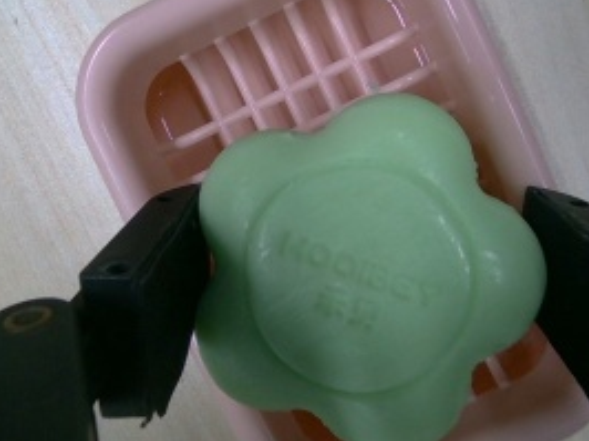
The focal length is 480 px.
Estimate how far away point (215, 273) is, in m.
0.078
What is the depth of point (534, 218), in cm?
8.7
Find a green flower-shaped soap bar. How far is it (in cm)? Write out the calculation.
Pixel: (377, 286)
Edge pixels: (219, 266), (544, 273)
Apparent size = sqrt((544 - 219)^2 + (273 - 266)^2) = 325 px
Real size ≈ 4.8 cm
Distance from the camera = focal length * real size / apparent size = 480 * 4.8 / 325 = 7.1 cm
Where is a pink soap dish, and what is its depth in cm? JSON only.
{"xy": [335, 18], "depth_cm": 11.0}
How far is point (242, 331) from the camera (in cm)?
7.2
